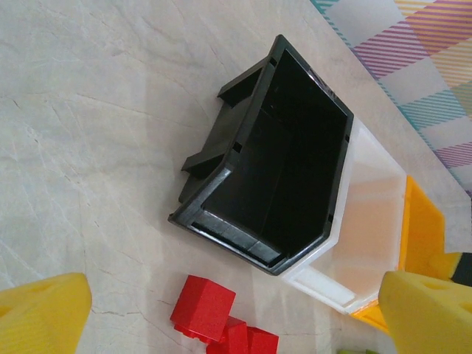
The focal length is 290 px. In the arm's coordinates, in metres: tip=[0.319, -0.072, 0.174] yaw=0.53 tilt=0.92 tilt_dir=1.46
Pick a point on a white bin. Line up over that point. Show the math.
White bin: at (343, 272)
Where the gripper would land: (101, 266)
Error right in the picture ≈ 0.271 m
Error up in the picture ≈ -0.018 m
Picture right, in the arm's axes = (cos(yaw), sin(yaw)) = (cos(0.53), sin(0.53)) = (0.863, 0.506)
Picture up, in the arm's axes = (-sin(yaw), cos(yaw)) = (-0.506, 0.863)
Move = error right · picture right + error up · picture up = 0.271 · (0.863, 0.506) + (-0.018) · (-0.506, 0.863) = (0.243, 0.122) m
New position = tip + move = (0.319, -0.072) + (0.243, 0.122) = (0.562, 0.050) m
Distance to move = √(0.243² + 0.122²) = 0.272 m
Lined up to begin with (within 0.02 m)? 0.272 ≥ 0.02, so no
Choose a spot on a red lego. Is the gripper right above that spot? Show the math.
Red lego: at (200, 313)
Where the gripper would land: (101, 266)
Error right in the picture ≈ 0.066 m
Error up in the picture ≈ -0.036 m
Picture right, in the arm's axes = (cos(yaw), sin(yaw)) = (cos(0.53), sin(0.53)) = (0.863, 0.506)
Picture up, in the arm's axes = (-sin(yaw), cos(yaw)) = (-0.506, 0.863)
Move = error right · picture right + error up · picture up = 0.066 · (0.863, 0.506) + (-0.036) · (-0.506, 0.863) = (0.075, 0.002) m
New position = tip + move = (0.319, -0.072) + (0.075, 0.002) = (0.394, -0.070) m
Distance to move = √(0.075² + 0.002²) = 0.075 m
Lined up (within 0.02 m)? 0.075 ≥ 0.02, so no
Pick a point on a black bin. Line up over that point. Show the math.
Black bin: at (259, 193)
Where the gripper would land: (101, 266)
Error right in the picture ≈ 0.152 m
Error up in the picture ≈ 0.069 m
Picture right, in the arm's axes = (cos(yaw), sin(yaw)) = (cos(0.53), sin(0.53)) = (0.863, 0.506)
Picture up, in the arm's axes = (-sin(yaw), cos(yaw)) = (-0.506, 0.863)
Move = error right · picture right + error up · picture up = 0.152 · (0.863, 0.506) + 0.069 · (-0.506, 0.863) = (0.096, 0.136) m
New position = tip + move = (0.319, -0.072) + (0.096, 0.136) = (0.415, 0.064) m
Distance to move = √(0.096² + 0.136²) = 0.166 m
Lined up to begin with (within 0.02 m)? 0.166 ≥ 0.02, so no
